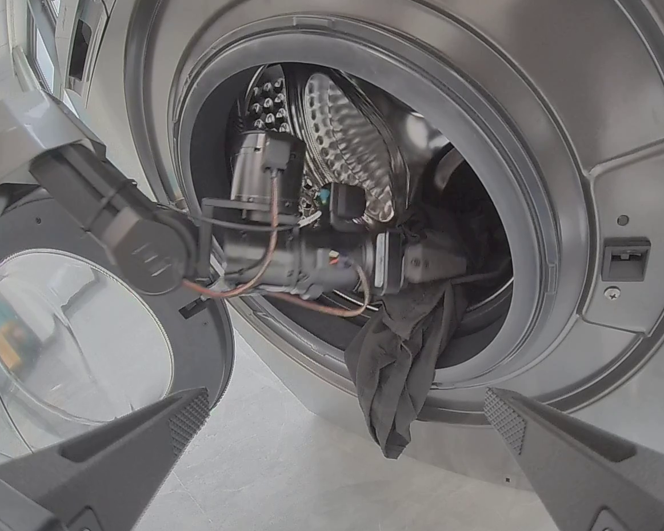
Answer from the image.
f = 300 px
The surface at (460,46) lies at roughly 0.09 m from the camera.
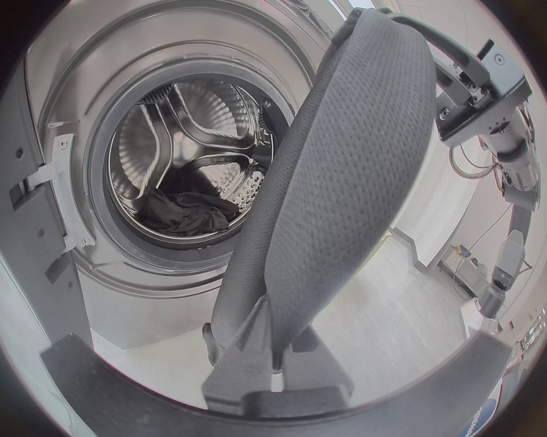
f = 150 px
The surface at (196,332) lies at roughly 0.36 m from the camera.
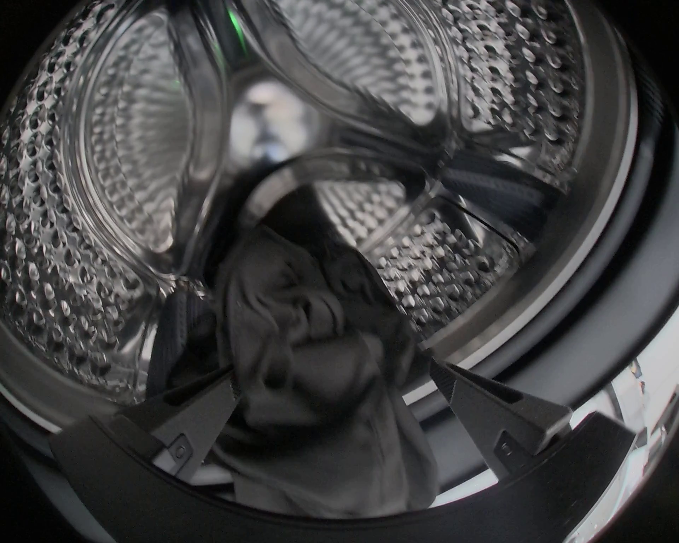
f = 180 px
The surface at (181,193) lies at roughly 0.14 m from the camera.
